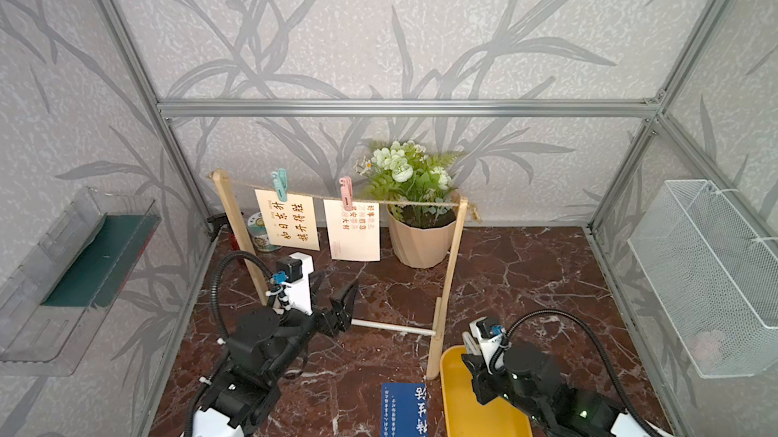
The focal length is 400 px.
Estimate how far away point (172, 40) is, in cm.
85.8
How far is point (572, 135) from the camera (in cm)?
104.6
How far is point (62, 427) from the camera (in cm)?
71.3
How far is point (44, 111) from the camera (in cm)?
67.6
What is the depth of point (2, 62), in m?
0.600
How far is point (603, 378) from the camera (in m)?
0.920
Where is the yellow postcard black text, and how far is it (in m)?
(291, 222), 0.737 m
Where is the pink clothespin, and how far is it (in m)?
(346, 184), 0.632 m
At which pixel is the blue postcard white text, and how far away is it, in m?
(404, 406), 0.879 m
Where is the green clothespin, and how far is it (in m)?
(280, 181), 0.652 m
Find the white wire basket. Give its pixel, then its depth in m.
(747, 311), 0.616 m
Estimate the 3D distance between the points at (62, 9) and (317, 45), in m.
0.451
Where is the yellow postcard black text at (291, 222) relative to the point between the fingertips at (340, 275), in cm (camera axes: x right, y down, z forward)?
-9.2, -9.6, 3.3
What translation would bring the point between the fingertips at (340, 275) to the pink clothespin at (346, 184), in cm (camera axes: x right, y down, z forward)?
1.8, -14.5, -7.2
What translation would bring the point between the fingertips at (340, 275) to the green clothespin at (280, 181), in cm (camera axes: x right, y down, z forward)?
-9.0, -15.4, -5.2
